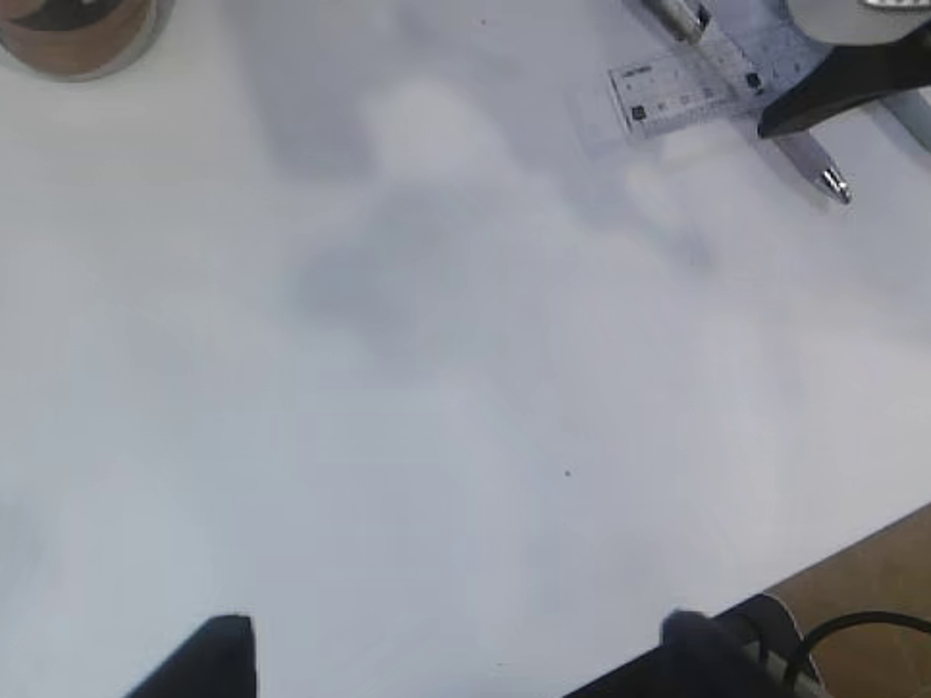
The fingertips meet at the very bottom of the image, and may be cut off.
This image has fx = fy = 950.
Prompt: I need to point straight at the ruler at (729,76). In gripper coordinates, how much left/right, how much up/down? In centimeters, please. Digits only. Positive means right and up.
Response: [10.8, 6.8]

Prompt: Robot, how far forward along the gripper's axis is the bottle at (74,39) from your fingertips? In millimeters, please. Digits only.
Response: 219

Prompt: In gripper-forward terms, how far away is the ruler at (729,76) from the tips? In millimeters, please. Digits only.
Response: 293

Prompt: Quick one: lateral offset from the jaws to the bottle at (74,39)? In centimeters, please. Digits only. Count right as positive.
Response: -11.7

